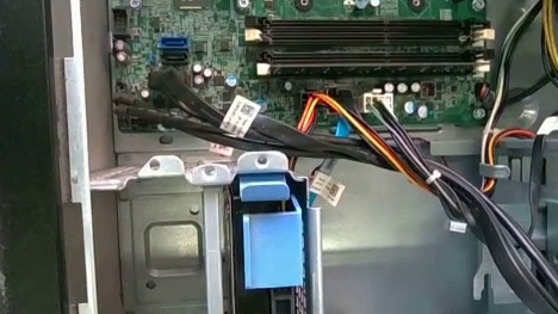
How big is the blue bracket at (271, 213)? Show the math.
Physical span ≈ 4.0 cm
Edges: (270, 173), (275, 286)
Span in pixels = √((275 - 270)² + (286 - 173)²) = 113 px
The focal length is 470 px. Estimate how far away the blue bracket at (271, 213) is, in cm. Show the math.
Distance from the camera = focal length · physical span / span in pixels = 470 · 4.0 / 113 = 16.6 cm
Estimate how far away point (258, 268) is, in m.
0.165
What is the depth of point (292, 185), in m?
0.177
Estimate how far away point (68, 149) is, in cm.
14.5
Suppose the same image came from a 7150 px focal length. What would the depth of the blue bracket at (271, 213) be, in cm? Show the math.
Distance from the camera = focal length · physical span / span in pixels = 7150 · 4.0 / 113 = 253.1 cm
